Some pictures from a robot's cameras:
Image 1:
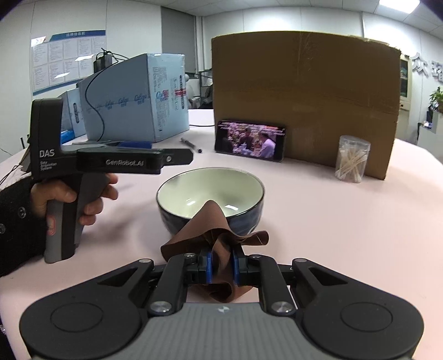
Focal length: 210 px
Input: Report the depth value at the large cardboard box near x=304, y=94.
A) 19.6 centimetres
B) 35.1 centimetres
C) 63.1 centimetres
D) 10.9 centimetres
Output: B
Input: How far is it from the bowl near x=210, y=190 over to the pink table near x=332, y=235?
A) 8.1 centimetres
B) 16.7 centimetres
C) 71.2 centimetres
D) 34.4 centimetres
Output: B
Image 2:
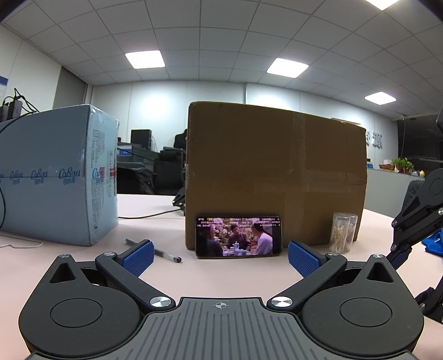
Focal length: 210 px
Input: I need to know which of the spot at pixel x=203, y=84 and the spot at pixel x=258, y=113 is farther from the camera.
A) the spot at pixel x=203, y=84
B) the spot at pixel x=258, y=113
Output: A
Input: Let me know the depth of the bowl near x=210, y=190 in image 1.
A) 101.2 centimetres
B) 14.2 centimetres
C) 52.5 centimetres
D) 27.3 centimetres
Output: D
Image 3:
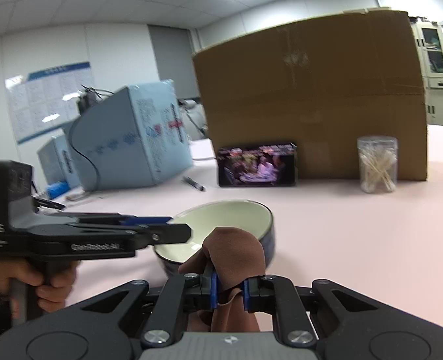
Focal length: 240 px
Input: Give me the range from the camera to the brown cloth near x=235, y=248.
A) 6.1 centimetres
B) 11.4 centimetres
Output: B
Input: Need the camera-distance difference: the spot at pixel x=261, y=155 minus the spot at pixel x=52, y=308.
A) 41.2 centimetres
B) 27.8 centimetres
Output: B
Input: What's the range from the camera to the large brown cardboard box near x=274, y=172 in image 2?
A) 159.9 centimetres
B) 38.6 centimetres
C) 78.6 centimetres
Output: B
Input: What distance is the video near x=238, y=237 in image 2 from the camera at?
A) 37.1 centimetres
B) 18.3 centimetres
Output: A
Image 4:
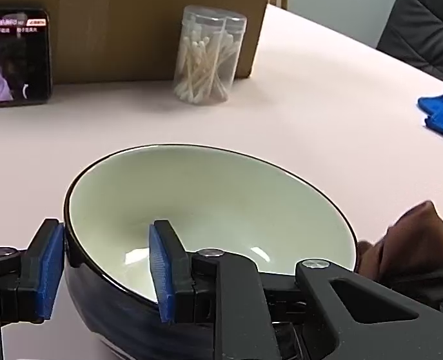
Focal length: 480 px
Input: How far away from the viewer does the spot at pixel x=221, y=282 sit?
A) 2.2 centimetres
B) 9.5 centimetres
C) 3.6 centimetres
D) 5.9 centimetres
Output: B
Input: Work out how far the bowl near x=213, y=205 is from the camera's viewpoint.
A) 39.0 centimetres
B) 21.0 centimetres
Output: B
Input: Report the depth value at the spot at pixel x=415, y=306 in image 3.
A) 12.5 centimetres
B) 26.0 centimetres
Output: A
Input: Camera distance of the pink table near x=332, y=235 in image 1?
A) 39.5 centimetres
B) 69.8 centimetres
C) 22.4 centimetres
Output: C
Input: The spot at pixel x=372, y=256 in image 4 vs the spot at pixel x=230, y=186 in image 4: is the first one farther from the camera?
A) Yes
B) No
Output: B
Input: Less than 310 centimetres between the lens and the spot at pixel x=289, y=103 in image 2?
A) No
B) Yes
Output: A
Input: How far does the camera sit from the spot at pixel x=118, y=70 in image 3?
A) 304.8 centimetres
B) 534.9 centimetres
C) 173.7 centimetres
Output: A
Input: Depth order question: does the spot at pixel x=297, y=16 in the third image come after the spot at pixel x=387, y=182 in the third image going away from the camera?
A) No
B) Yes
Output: B
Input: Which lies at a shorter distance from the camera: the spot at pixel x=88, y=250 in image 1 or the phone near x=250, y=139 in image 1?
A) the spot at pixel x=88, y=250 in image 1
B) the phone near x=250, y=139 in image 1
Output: A
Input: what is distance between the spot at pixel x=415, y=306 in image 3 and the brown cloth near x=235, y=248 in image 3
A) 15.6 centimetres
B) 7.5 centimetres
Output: A
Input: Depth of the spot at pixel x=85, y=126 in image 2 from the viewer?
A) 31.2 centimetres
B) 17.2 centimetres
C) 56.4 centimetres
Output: A
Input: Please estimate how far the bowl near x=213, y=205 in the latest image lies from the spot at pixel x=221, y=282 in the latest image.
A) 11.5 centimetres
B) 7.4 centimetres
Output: A
